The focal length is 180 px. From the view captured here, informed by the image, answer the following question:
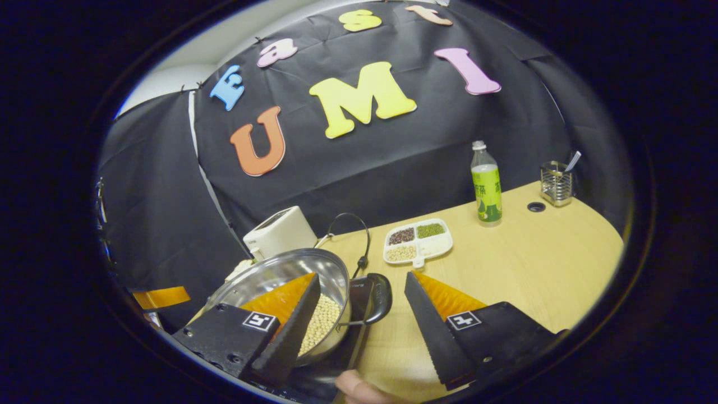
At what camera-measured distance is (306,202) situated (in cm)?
75.8

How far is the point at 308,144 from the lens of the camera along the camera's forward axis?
665 mm

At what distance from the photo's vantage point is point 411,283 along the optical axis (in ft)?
0.42

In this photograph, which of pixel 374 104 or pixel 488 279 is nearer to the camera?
pixel 488 279

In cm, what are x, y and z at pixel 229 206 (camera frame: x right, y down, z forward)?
(-71.3, -0.1, 79.8)

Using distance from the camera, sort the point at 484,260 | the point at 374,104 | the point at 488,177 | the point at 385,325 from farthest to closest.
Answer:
the point at 374,104, the point at 488,177, the point at 484,260, the point at 385,325

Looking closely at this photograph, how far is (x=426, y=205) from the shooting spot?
2.163 feet

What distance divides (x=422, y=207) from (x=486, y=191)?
348 mm

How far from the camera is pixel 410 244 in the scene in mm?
406

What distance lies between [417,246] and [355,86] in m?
0.65

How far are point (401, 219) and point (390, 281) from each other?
0.41m

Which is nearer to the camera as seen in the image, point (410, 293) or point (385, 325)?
point (410, 293)

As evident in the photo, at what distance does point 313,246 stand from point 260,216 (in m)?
0.42

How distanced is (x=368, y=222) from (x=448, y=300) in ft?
2.13

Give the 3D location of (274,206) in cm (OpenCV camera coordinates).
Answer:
(-40.7, -0.1, 79.1)

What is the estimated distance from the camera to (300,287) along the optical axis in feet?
0.39

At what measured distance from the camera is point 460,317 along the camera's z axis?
0.213 feet

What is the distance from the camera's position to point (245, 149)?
2.270 feet

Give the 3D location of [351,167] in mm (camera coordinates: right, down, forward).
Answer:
(-32, -170, 671)

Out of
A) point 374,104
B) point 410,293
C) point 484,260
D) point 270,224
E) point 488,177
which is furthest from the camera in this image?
point 374,104

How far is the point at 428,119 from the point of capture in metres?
0.54

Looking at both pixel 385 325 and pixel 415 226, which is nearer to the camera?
pixel 385 325

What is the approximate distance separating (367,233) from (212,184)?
91.1cm
